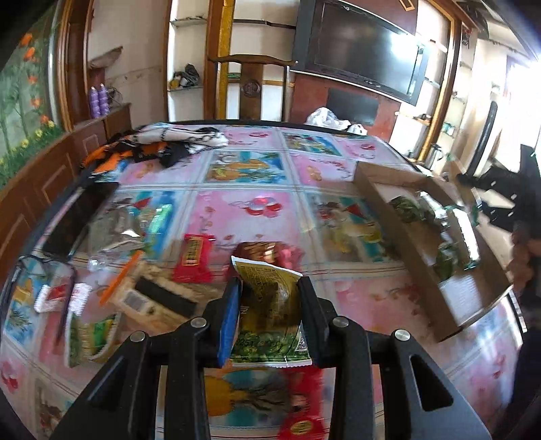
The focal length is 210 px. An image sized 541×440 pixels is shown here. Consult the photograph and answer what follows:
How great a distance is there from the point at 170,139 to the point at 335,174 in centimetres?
31.9

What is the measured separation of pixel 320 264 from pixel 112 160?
41.9 centimetres

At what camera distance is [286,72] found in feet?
2.852

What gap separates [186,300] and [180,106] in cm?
150.1

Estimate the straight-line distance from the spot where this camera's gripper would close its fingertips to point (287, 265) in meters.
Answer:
0.043

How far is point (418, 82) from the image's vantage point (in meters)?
1.153

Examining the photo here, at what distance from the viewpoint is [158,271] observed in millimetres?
157

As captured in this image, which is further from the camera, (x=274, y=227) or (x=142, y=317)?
(x=274, y=227)

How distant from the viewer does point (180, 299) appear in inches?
5.63

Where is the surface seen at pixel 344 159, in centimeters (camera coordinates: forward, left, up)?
(42.3, -16.6, 15.2)

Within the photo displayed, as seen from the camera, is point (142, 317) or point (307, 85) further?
point (307, 85)

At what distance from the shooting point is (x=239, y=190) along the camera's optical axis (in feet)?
0.943

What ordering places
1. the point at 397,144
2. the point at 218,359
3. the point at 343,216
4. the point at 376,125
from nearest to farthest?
1. the point at 218,359
2. the point at 343,216
3. the point at 376,125
4. the point at 397,144

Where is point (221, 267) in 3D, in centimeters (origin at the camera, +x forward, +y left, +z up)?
(19.2, 4.5, -3.8)

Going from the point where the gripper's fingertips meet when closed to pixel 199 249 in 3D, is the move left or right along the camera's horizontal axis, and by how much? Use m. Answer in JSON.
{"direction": "left", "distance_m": 0.062}

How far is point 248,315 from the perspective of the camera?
0.105 metres

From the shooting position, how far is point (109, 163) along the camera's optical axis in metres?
0.305

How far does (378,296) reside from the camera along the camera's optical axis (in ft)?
0.600

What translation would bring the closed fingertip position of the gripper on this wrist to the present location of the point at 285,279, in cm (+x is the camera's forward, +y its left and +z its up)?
(-1.8, -0.9, 0.7)

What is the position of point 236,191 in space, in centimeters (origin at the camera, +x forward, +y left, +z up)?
(28.5, 4.6, 5.2)

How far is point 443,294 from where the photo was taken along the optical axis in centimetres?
14.2

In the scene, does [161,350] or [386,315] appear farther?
[386,315]

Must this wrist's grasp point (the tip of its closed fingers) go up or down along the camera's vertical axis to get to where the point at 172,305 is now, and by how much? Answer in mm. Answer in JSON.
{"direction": "down", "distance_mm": 24}

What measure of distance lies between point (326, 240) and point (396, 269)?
0.094 m

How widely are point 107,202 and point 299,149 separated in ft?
1.263

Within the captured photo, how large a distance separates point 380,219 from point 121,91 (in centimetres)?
184.9

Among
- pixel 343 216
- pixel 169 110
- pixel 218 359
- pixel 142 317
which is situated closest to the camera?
pixel 218 359
